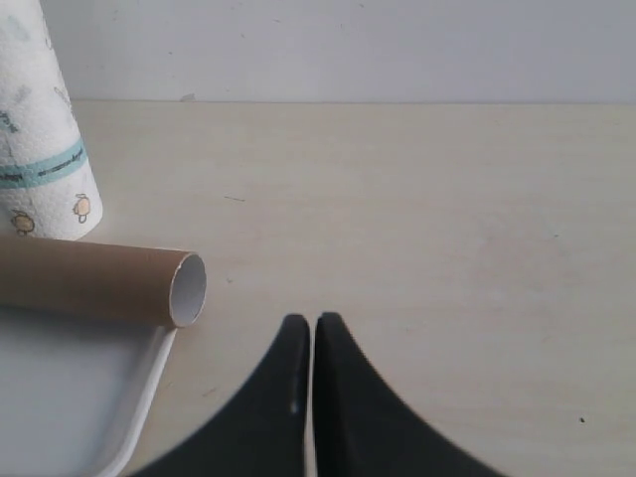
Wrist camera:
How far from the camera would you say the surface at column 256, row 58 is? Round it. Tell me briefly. The surface at column 256, row 58 has a depth from the camera of 0.63 m.
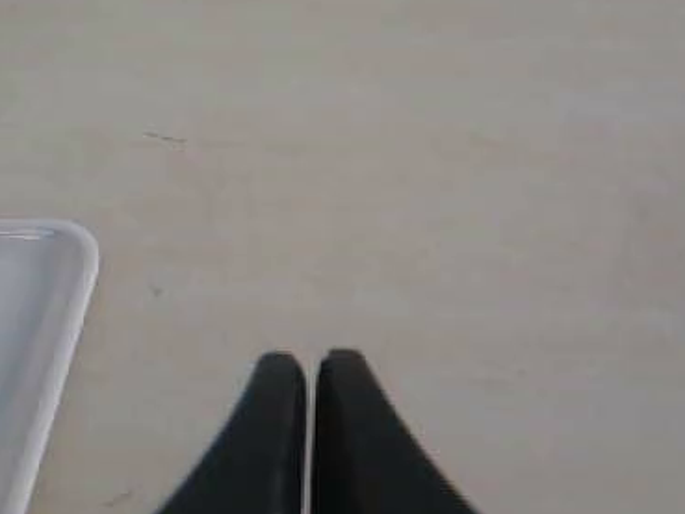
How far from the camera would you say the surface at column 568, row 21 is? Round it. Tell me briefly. The surface at column 568, row 21 has a depth from the camera of 0.57 m.
